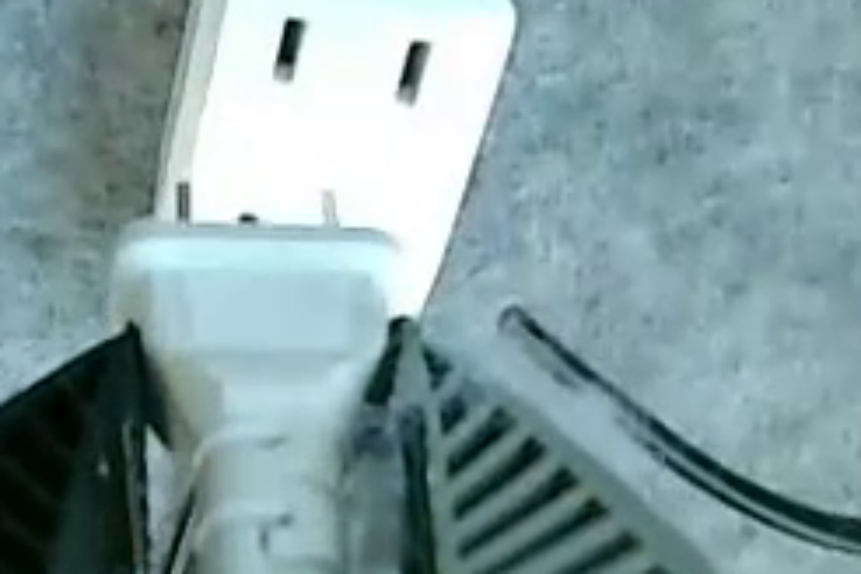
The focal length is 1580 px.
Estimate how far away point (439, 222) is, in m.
0.16
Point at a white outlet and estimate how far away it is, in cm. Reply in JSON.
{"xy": [348, 47], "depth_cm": 14.9}
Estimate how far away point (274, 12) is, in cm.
14.6
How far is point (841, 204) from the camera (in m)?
0.18
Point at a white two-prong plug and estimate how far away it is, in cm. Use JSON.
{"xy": [257, 344], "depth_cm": 12.5}
